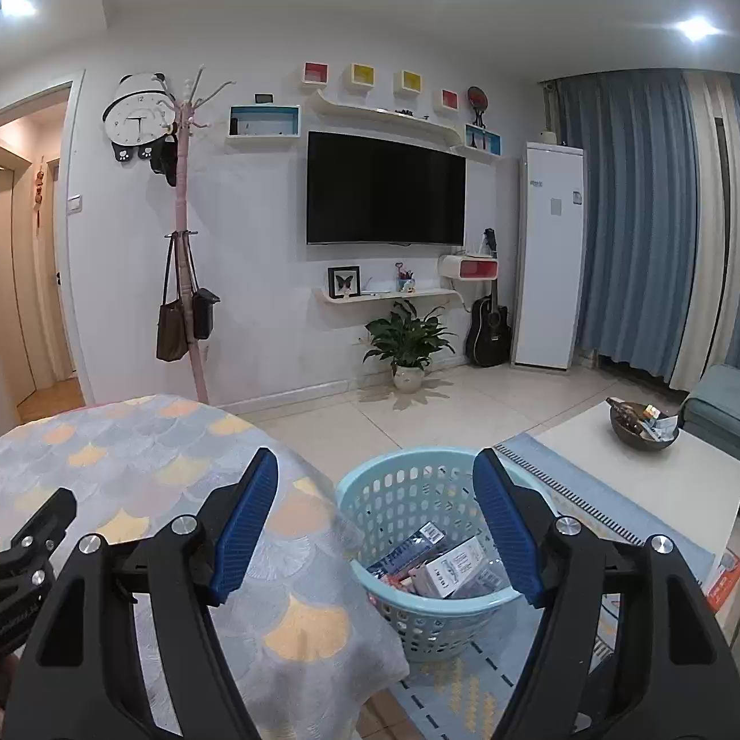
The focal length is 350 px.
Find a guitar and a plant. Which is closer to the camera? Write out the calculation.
Guitar: pixel (488, 345), depth ≈ 255.3 cm
Plant: pixel (406, 337), depth ≈ 200.4 cm
Depths: 200.4 < 255.3
Closer: plant
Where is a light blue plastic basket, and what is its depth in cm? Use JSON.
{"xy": [399, 492], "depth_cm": 49.3}
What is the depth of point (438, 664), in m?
0.373
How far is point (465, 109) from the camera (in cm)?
193.3
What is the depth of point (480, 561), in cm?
45.4
